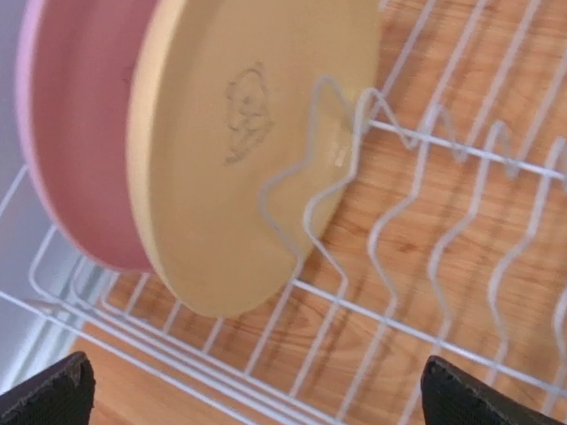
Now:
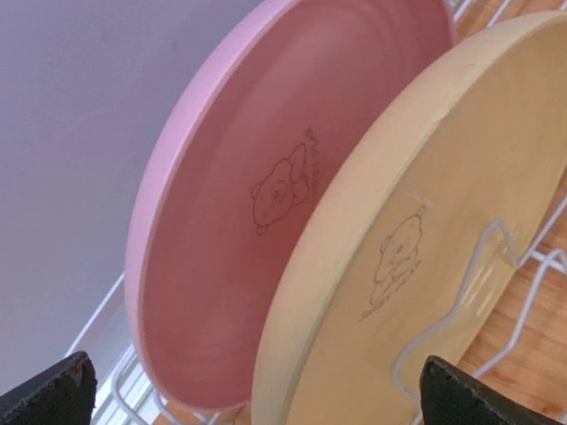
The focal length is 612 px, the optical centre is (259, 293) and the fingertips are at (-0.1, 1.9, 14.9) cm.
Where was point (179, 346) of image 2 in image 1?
[94, 214]
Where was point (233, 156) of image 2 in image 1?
[104, 36]
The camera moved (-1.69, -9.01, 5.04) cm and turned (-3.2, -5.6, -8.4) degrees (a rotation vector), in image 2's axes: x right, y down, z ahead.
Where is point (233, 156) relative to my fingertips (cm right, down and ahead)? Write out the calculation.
Same point in image 1: (104, 36)
Lens distortion: small
Corrected for the turn = (104, 36) rotated by (3.2, 5.6, 8.4) degrees = (205, -16)
Shift in y = -16 - 156 = -172 px
Pixels from centre = -16 - 293 = -309 px
Depth = (focal length × move down - pixels from centre × move ahead) / shift = (612 × (-9.01) - (-309) × 5.04) / (-172) = (-5514.12 - (-1557.36)) / (-172) = -3956.76 / (-172) = 23.0 cm
Right of the camera = (x - centre x) × depth / focal length = (233 - 259) × 23.0 / 612 = -1.0 cm
Down from the camera = (y - centre y) × depth / focal length = (156 - 293) × 23.0 / 612 = -5.1 cm
Offset = (right, down, depth) - fingertips = (-1.0, -5.1, 23.0) - (-0.1, 1.9, 14.9) = (-0.9, -7.0, 8.1) cm
Is that point where the fingertips would close? no
